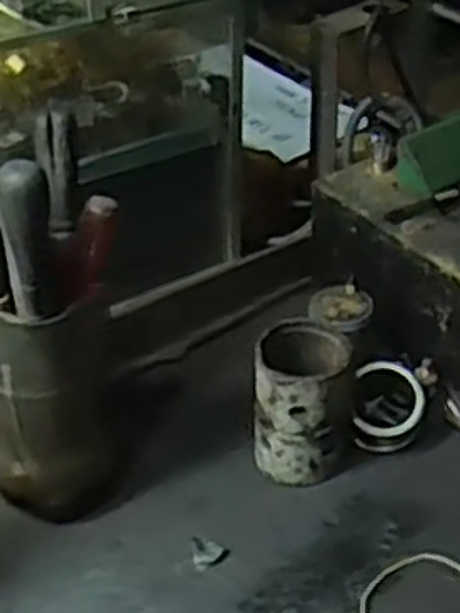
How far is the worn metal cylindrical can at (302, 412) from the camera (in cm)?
73.7
